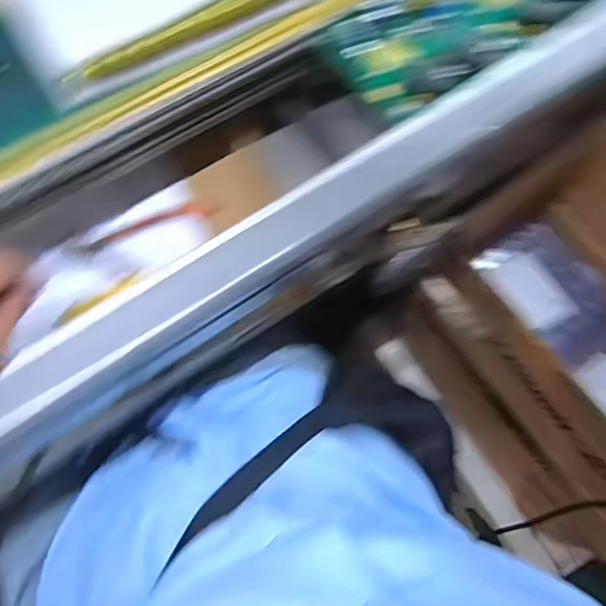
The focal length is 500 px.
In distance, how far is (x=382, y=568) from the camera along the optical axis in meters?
0.24

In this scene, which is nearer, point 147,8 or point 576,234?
point 147,8

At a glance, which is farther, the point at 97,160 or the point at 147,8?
the point at 147,8

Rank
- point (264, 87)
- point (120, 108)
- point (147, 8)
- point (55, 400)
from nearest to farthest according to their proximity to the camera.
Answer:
1. point (55, 400)
2. point (120, 108)
3. point (264, 87)
4. point (147, 8)

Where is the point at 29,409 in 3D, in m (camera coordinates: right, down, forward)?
(-0.180, 0.068, 0.326)

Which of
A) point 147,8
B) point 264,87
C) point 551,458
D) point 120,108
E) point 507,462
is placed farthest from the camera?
point 507,462

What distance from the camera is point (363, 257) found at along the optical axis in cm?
45.5

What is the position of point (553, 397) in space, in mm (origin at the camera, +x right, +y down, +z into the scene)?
(248, 92, 515)

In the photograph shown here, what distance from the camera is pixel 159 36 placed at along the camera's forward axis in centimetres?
38.3

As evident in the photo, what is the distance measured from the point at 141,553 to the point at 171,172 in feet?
1.12

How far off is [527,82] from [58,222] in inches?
17.28

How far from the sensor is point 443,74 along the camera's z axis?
411 mm

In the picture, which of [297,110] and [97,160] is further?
[297,110]

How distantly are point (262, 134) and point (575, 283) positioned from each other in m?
0.50

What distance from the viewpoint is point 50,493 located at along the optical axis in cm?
46.1

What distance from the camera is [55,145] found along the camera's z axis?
38.7 centimetres

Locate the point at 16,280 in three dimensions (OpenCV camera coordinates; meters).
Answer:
(-0.208, -0.018, 0.352)

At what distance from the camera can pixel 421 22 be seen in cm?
42.7

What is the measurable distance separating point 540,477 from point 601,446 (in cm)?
18.3

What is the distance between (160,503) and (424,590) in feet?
0.75

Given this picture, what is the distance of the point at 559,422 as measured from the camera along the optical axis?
0.53 meters

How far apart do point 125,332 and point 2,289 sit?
89 millimetres

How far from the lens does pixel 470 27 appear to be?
0.43 meters
